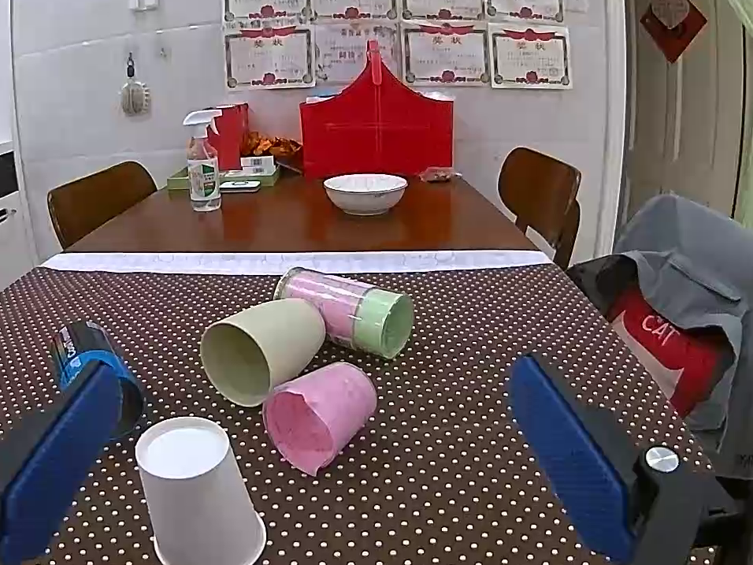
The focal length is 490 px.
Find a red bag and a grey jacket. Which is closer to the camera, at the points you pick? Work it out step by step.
Red bag: at (376, 135), depth ≈ 127.1 cm
Grey jacket: at (706, 305), depth ≈ 53.0 cm
Depths: 53.0 < 127.1
Closer to the camera: grey jacket
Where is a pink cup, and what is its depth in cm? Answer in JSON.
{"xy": [322, 417], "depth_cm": 31.4}
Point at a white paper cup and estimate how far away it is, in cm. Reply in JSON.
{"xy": [198, 506], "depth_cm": 21.8}
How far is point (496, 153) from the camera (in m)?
1.459
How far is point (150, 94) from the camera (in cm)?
148.6
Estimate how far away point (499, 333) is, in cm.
49.2
